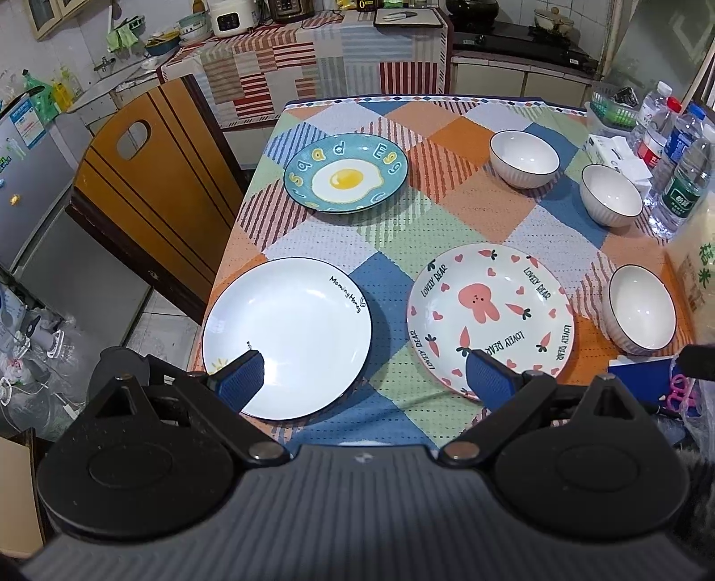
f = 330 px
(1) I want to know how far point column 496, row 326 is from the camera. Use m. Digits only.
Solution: 0.368
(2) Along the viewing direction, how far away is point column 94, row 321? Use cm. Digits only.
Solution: 103.0
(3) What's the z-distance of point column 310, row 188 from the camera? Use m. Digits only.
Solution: 0.522
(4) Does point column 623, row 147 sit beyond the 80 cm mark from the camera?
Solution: nope
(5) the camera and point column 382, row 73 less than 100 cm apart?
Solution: nope
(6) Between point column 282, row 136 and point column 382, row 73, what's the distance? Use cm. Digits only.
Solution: 88.4
